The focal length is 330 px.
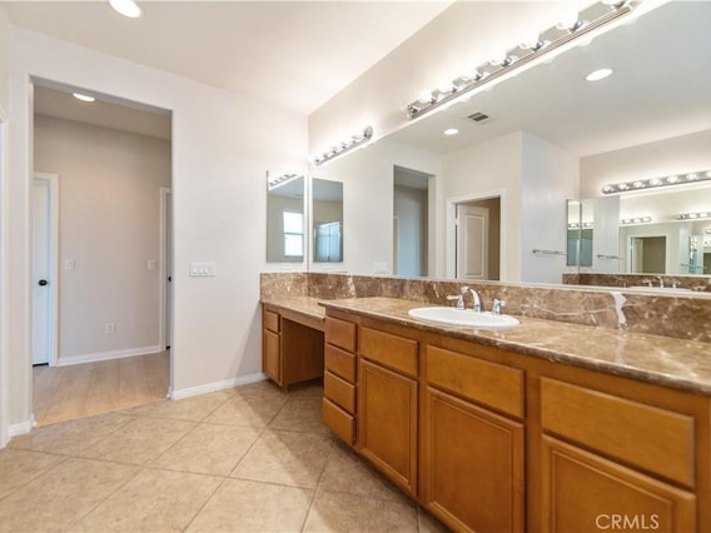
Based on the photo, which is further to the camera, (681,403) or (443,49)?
(443,49)

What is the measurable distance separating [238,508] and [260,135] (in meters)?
2.88

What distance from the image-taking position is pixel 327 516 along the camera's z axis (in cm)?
149

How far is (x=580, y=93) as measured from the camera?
5.08ft

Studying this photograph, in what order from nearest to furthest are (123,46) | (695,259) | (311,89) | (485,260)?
(695,259), (485,260), (123,46), (311,89)

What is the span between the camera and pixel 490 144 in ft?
6.29

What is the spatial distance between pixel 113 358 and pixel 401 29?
4.31 metres

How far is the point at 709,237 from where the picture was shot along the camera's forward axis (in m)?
1.24

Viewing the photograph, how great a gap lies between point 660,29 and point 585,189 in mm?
615

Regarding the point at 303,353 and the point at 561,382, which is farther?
the point at 303,353

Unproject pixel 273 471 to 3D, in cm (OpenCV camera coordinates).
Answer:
(-46, 113, 179)

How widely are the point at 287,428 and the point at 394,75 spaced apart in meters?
2.65

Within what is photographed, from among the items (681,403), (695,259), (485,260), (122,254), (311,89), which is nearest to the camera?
(681,403)

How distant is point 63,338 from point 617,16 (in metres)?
5.01

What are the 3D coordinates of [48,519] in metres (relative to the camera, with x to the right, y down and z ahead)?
(-1.37, 1.13, 1.38)

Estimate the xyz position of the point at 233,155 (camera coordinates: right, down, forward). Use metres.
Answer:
(-1.11, -1.00, 2.92)

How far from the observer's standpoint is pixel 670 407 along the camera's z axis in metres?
0.83

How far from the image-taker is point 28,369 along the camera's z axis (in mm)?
2082

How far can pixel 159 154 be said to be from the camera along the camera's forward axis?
3919mm

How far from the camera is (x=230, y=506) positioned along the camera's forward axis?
152cm

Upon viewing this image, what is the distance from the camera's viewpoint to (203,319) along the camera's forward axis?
278cm

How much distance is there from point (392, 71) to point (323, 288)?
6.22 ft

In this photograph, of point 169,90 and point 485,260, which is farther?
point 169,90
